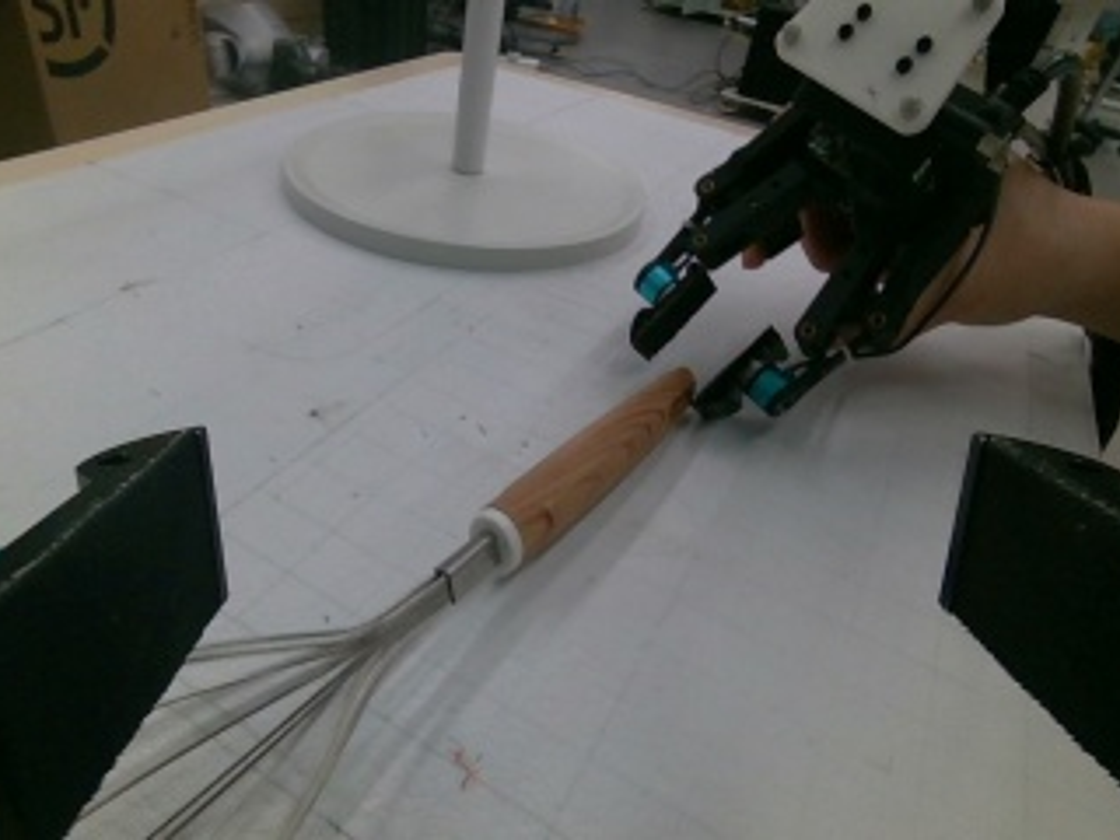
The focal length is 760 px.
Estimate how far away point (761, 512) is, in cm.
26.2
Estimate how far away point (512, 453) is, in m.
0.269
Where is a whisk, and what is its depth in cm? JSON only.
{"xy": [309, 673], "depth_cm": 18.9}
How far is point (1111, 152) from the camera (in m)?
3.095
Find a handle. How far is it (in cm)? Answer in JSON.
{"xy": [572, 481], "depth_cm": 23.1}
